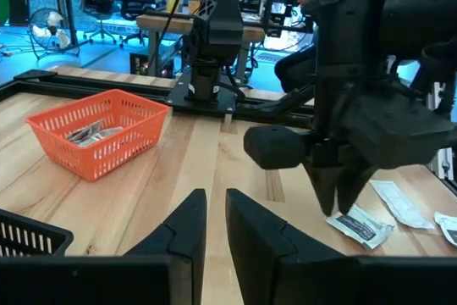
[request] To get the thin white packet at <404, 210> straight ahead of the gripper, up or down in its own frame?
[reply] Down
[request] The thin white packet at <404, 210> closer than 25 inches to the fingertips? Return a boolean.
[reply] True
